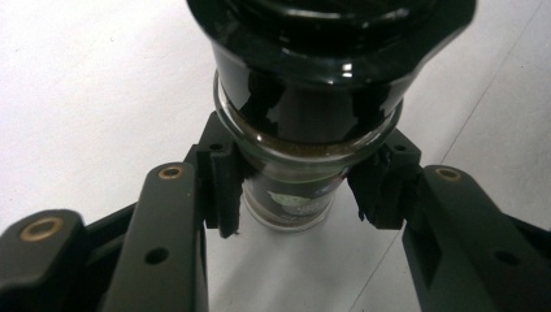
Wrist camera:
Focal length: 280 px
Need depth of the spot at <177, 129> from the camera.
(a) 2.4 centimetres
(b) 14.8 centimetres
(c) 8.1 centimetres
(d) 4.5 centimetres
b
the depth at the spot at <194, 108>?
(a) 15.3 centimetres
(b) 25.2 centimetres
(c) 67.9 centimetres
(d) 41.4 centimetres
a
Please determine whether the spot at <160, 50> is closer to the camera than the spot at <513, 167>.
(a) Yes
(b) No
b
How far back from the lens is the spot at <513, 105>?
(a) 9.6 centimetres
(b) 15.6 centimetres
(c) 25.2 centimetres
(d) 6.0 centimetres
b
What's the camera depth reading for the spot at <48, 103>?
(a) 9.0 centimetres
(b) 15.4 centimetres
b
